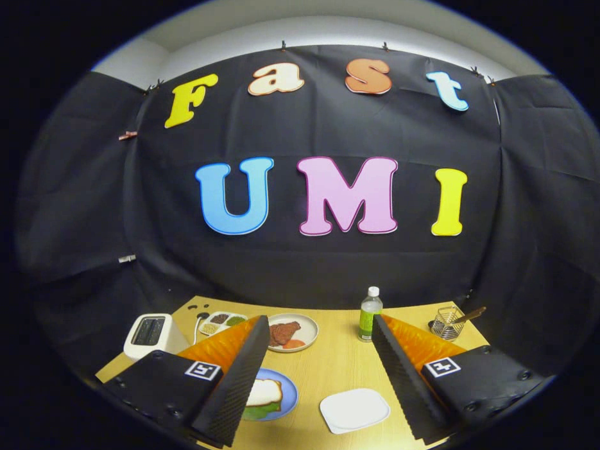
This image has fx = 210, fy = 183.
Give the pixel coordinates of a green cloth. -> I can't see the green cloth here.
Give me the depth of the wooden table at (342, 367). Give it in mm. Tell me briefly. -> Roughly 414 millimeters from the viewpoint.
